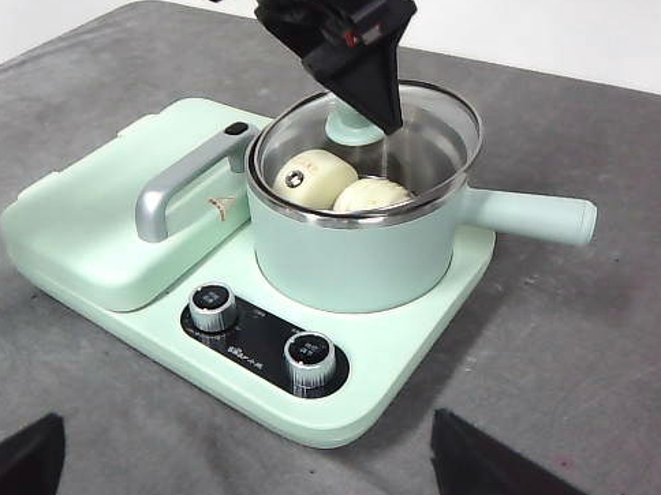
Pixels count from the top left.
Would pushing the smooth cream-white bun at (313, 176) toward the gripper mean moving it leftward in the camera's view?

yes

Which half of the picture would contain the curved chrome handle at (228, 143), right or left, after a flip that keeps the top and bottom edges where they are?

right

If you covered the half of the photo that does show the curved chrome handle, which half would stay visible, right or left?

right

